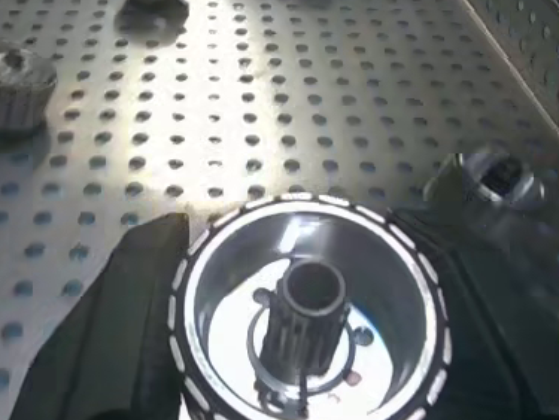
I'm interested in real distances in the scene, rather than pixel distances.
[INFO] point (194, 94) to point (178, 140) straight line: 3.1 centimeters
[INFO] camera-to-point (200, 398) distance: 7.2 centimeters
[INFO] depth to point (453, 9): 33.3 centimeters
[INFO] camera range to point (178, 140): 23.7 centimeters
